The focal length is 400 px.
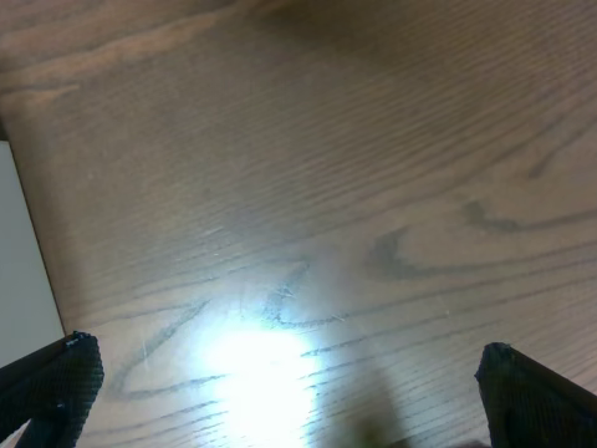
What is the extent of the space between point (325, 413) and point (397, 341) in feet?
0.269

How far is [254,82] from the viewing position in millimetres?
288

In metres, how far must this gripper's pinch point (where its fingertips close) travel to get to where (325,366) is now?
0.237

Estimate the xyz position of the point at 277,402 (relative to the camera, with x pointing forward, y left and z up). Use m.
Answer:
(0.320, 0.016, -0.142)

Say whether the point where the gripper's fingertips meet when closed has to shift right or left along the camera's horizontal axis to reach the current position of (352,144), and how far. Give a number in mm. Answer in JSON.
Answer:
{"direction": "right", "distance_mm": 42}

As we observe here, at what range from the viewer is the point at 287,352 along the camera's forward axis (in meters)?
0.315

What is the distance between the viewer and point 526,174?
30.1cm

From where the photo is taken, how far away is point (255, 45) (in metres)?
0.284

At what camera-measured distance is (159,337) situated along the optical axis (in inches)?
12.22

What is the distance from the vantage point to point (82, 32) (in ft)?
0.916

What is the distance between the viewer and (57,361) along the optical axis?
0.081 meters

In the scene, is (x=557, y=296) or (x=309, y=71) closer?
(x=309, y=71)

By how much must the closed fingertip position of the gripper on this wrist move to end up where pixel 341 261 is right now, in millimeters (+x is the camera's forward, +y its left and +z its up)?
(212, -35, 6)

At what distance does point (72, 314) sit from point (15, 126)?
0.146 m

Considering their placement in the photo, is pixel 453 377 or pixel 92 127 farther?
pixel 453 377

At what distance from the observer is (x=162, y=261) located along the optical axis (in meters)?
0.303

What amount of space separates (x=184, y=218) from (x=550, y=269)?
280mm

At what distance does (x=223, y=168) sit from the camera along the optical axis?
29.5 cm

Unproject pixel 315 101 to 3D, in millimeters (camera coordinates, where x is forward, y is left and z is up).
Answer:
(290, -12, 88)

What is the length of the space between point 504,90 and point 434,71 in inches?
2.07

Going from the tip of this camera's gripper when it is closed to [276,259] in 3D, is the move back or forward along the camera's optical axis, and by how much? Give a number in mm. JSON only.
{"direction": "forward", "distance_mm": 210}

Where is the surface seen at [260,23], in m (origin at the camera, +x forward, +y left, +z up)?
(0.282, 0.027, 0.142)

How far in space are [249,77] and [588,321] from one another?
319 mm

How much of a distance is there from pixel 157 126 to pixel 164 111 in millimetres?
12
